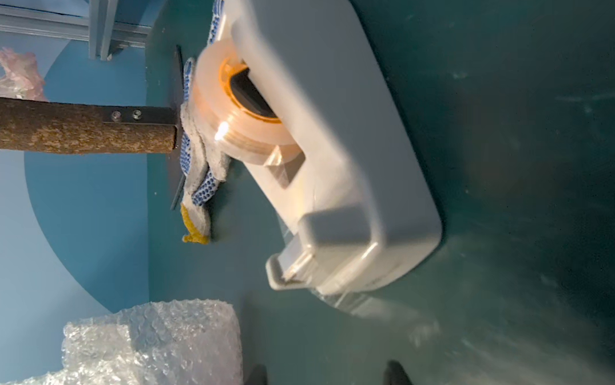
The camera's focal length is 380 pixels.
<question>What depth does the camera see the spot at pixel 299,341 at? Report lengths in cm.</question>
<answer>About 21.7 cm.</answer>
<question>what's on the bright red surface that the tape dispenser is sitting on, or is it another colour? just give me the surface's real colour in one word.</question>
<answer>green</answer>
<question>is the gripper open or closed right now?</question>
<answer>it's open</answer>
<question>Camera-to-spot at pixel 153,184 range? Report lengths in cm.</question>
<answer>About 72.8 cm.</answer>
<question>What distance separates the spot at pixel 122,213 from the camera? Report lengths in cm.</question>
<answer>About 80.1 cm.</answer>
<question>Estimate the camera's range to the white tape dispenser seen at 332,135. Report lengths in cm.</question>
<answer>About 12.2 cm.</answer>
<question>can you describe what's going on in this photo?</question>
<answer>a pale tape dispenser holding a roll of clear tape sits on a dark green surface, with some bubble wrap and a white and blue fabric item with a yellow edge nearby. the view is turned sideways, and there's a blue wall and a brown post in the background. the dark tips of a gripper just show at the edge.</answer>
